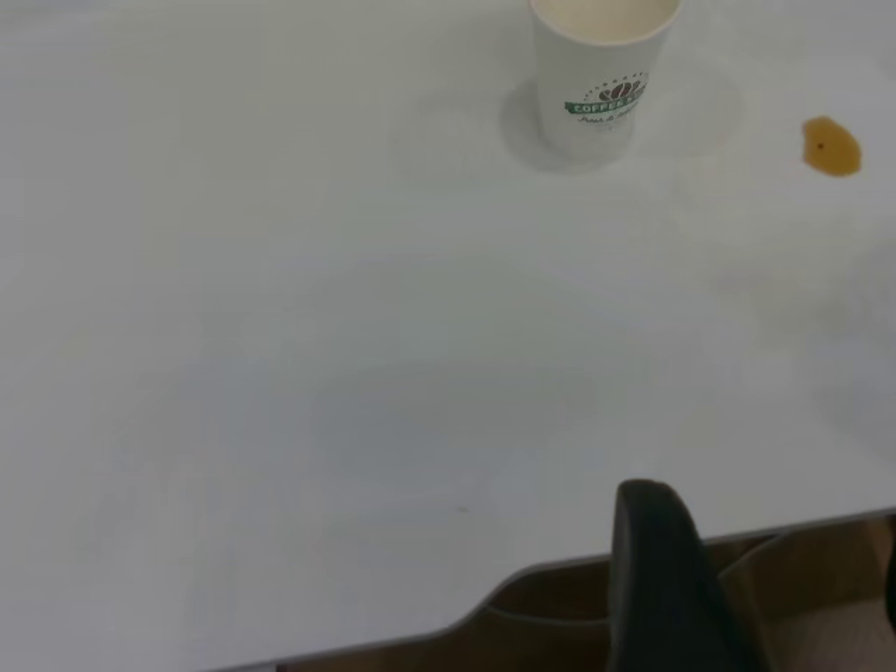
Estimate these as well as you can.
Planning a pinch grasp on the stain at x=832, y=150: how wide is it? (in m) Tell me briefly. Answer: Probably around 0.035 m.
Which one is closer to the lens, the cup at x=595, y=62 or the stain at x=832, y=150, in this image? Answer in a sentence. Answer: I'd say the cup.
